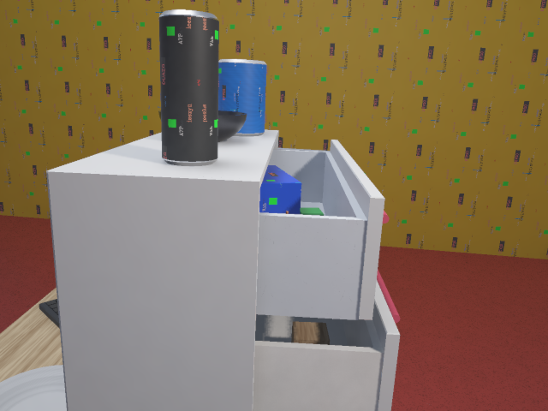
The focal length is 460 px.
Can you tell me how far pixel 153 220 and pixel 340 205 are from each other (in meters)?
0.23

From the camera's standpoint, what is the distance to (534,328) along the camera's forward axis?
2481mm

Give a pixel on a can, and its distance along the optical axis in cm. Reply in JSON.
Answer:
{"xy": [189, 86], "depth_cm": 40.2}

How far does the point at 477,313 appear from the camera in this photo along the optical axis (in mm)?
2619

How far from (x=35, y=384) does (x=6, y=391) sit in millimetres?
38

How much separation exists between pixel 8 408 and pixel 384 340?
0.54 metres

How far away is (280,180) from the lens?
606mm

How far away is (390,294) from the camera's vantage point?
282.8 cm

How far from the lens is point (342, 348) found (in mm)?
418

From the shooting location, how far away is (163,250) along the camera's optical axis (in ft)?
1.26

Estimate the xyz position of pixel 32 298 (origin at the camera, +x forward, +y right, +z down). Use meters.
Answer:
(2.585, -1.357, 0.523)

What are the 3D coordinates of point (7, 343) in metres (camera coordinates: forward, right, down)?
(0.800, -0.465, 0.241)

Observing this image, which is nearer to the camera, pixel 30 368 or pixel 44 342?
pixel 30 368

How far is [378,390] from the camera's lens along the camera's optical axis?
424mm

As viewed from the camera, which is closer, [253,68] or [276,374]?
[276,374]

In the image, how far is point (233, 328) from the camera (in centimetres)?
39.9

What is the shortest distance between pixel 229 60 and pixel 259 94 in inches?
2.55

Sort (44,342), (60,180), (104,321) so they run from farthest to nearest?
(44,342) > (104,321) > (60,180)
